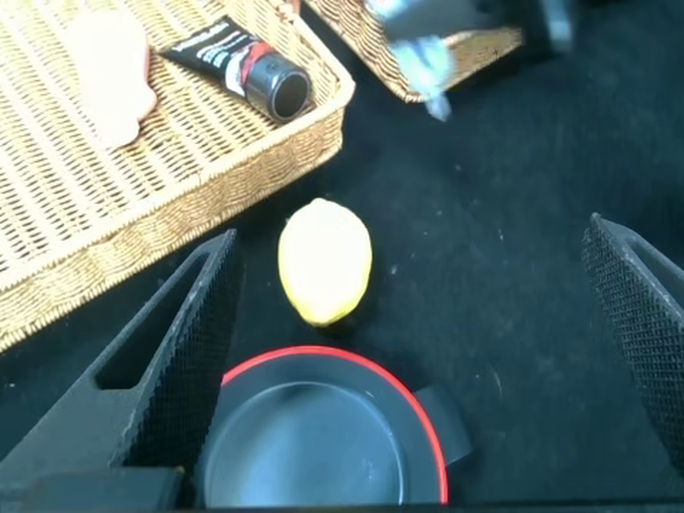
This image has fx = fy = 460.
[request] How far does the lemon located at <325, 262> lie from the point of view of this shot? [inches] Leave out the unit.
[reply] 11.8
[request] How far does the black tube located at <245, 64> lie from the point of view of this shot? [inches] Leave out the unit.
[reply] 14.3
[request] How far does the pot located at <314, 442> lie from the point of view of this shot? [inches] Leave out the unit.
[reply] 11.9
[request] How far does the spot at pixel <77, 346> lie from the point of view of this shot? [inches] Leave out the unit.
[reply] 12.3
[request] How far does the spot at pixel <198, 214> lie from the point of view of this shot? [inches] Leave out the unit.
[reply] 13.1
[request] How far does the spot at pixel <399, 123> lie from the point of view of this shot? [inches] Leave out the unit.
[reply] 16.5
